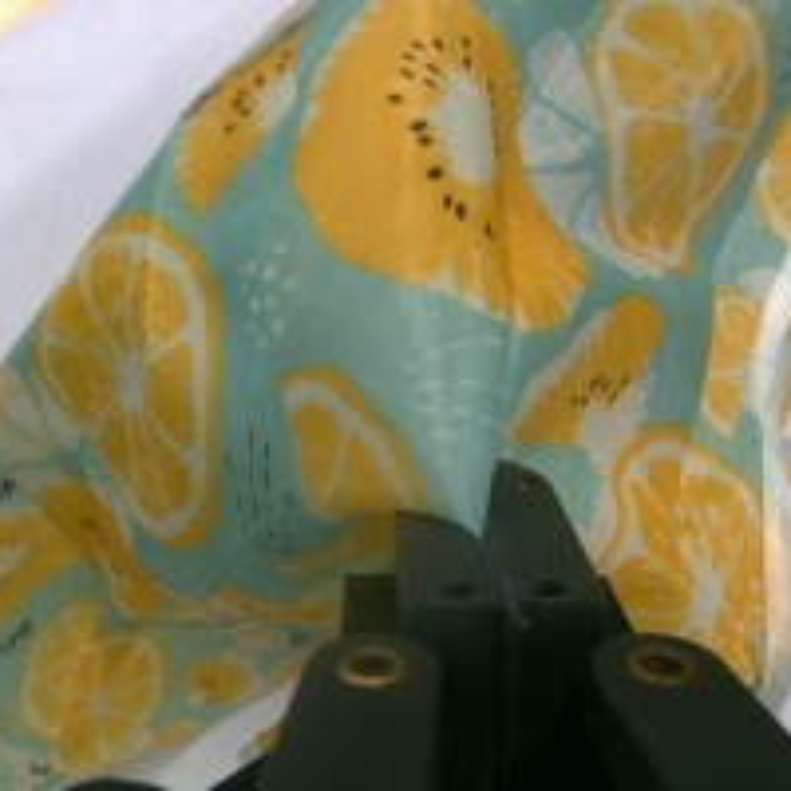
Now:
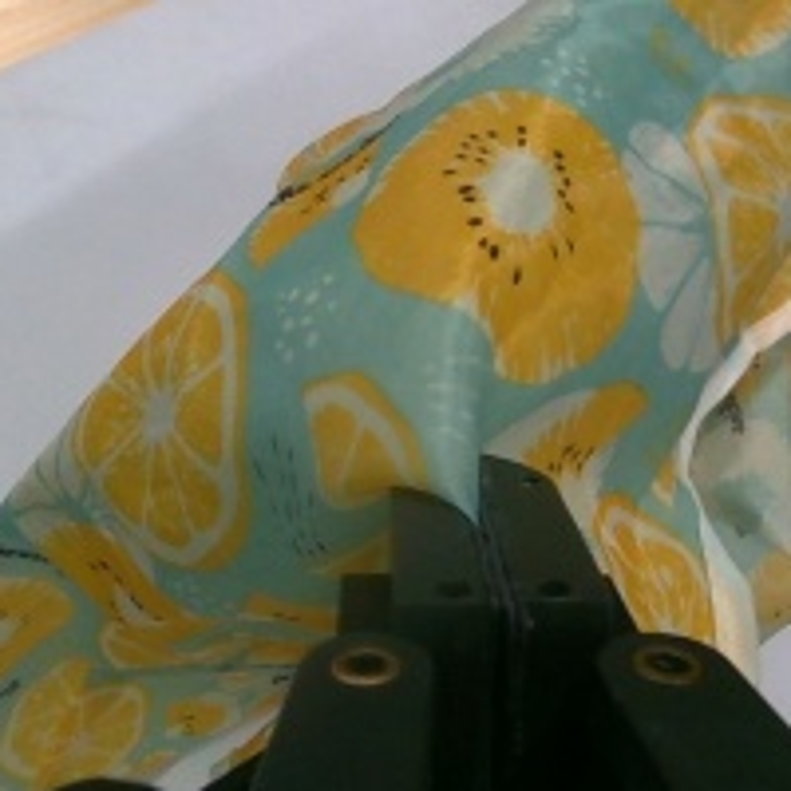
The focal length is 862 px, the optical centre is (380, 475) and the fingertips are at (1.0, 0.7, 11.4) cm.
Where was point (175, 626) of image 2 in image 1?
[157, 595]
